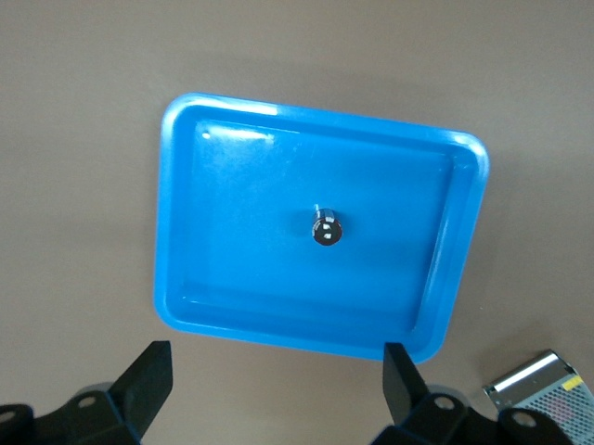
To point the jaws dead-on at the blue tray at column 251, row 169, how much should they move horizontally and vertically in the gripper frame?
It's 4.4 cm left and 10.4 cm up in the gripper's frame.

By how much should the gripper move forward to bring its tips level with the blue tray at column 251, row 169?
24.0 cm or so.

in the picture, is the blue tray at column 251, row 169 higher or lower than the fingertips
In the picture, the blue tray at column 251, row 169 appears higher than the fingertips.

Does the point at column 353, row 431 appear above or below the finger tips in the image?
The point at column 353, row 431 appears below the finger tips in the image.

